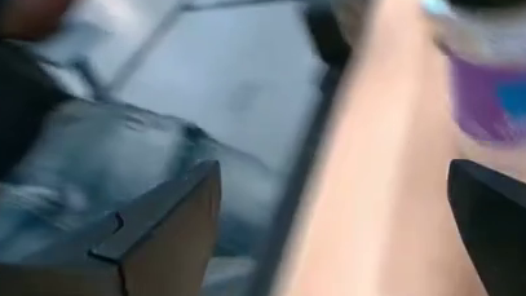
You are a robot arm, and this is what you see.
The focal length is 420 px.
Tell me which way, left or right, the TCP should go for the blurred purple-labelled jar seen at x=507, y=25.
right

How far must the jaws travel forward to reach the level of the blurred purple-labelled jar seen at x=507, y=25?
4.8 centimeters

